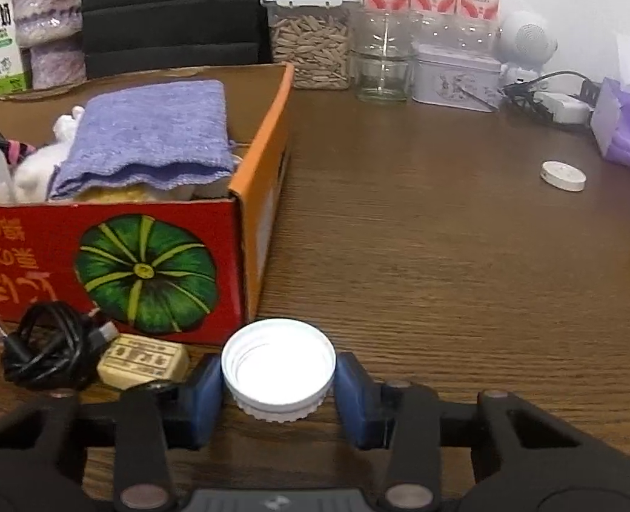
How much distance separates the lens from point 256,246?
0.18 meters

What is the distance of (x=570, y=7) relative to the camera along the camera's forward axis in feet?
1.69

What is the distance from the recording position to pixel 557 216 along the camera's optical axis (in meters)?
0.29

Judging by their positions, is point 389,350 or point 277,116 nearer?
point 389,350

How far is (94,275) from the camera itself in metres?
0.16

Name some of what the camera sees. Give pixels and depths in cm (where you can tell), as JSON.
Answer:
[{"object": "larger white lid", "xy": [278, 369], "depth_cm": 13.6}, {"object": "black cable", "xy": [48, 348]}]

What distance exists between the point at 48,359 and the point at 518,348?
0.20 meters

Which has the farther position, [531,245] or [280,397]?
[531,245]

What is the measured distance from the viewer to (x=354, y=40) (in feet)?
1.65

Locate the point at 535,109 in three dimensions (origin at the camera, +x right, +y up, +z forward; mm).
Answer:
(284, 185, 506)

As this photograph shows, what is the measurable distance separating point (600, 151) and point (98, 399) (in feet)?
1.67

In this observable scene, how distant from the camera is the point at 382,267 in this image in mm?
238

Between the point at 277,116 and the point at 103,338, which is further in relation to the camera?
the point at 277,116

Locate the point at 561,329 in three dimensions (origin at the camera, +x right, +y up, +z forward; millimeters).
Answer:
(124, -36, 199)

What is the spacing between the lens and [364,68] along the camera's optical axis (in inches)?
19.79

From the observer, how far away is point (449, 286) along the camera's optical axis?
0.23 metres

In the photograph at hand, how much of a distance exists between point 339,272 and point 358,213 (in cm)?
6.4

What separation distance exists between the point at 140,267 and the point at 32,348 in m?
0.07
